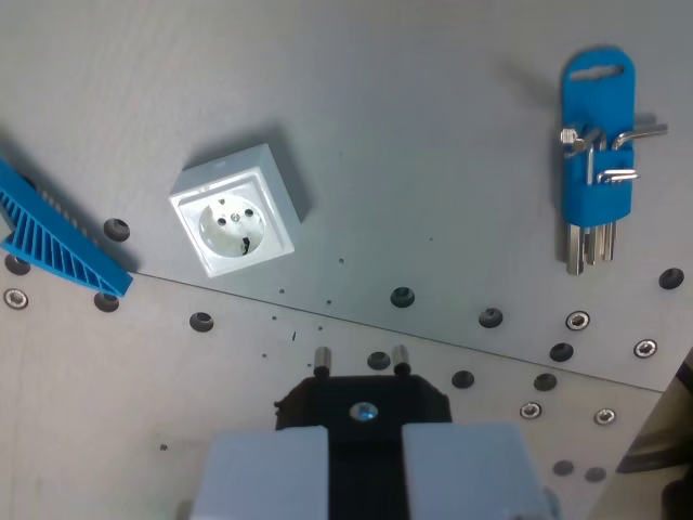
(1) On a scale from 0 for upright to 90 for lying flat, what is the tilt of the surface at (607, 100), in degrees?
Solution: Approximately 84 deg.
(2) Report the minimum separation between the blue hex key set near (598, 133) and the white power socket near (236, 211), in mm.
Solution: Approximately 168 mm.
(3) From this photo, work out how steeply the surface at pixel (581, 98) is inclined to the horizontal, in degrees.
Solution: Approximately 9 deg.
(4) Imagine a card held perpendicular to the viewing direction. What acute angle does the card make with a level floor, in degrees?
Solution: Approximately 27 deg.
